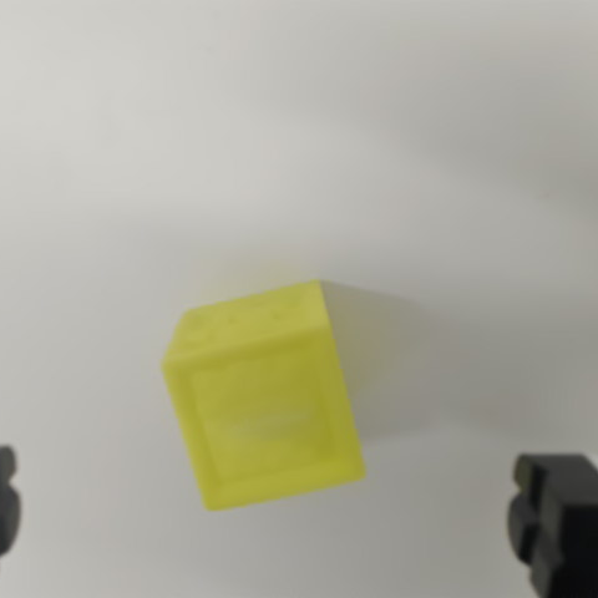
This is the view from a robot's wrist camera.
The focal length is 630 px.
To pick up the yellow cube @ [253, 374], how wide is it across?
0.052 meters.

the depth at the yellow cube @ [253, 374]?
0.192 meters.

